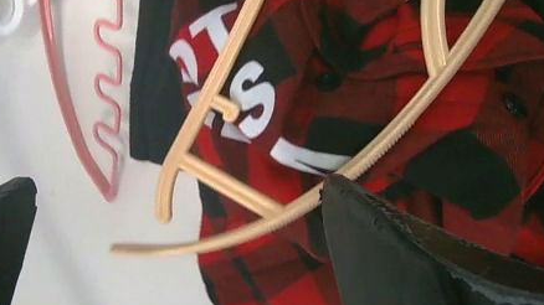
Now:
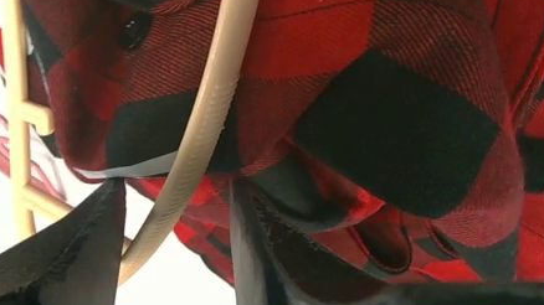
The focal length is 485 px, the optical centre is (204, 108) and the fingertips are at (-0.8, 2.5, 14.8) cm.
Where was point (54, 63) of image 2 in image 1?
[285, 79]
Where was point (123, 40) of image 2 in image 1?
[319, 83]
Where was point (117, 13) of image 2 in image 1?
[316, 67]
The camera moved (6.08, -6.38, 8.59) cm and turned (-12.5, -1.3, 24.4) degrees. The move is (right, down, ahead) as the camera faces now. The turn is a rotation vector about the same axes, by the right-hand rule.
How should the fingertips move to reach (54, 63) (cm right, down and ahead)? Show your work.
In image 1: (285, 79)
Lens distortion: small
With the camera's turn undone = (285, 79) rotated by (12.5, 1.3, -24.4) degrees = (257, -63)
Shift in x = 257 - 54 = 203 px
Pixels from centre = 257 - 204 = 53 px
Depth = (focal length × move right - pixels from centre × move ahead) / shift = (485 × 6.08 - 53 × 8.59) / 203 = (2948.8 - 455.27) / 203 = 2493.53 / 203 = 12.3 cm
Right of the camera = (x - centre x) × depth / focal length = (54 - 204) × 12.3 / 485 = -3.8 cm
Down from the camera = (y - centre y) × depth / focal length = (63 - 108) × 12.3 / 485 = -1.1 cm
Offset = (right, down, depth) - fingertips = (-3.8, -1.1, 12.3) - (-0.8, 2.5, 14.8) = (-3.0, -3.6, -2.5) cm
Would the fingertips close on that exact spot? no
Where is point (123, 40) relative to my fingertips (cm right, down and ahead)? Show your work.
In image 1: (319, 83)
Lens distortion: small
With the camera's turn undone = (319, 83) rotated by (12.5, 1.3, -24.4) degrees = (291, -74)
Shift in x = 291 - 123 = 168 px
Pixels from centre = 291 - 204 = 87 px
Depth = (focal length × move right - pixels from centre × move ahead) / shift = (485 × 6.08 - 87 × 8.59) / 168 = (2948.8 - 747.33) / 168 = 2201.47 / 168 = 13.1 cm
Right of the camera = (x - centre x) × depth / focal length = (123 - 204) × 13.1 / 485 = -2.2 cm
Down from the camera = (y - centre y) × depth / focal length = (40 - 108) × 13.1 / 485 = -1.8 cm
Offset = (right, down, depth) - fingertips = (-2.2, -1.8, 13.1) - (-0.8, 2.5, 14.8) = (-1.4, -4.3, -1.7) cm
Would the fingertips close on that exact spot? no
